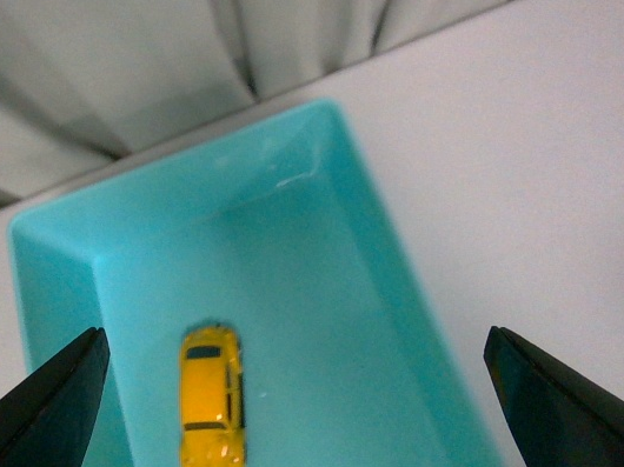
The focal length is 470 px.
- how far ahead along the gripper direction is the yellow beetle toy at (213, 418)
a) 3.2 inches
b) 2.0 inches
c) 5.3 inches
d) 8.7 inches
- c
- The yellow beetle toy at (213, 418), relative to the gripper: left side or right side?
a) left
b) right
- a
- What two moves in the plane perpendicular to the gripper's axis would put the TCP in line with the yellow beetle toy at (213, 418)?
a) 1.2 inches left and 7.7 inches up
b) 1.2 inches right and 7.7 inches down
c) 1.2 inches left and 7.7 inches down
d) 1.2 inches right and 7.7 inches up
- c
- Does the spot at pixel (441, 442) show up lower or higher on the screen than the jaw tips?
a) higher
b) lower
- b
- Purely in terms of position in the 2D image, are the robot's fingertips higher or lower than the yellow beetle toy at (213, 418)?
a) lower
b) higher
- b
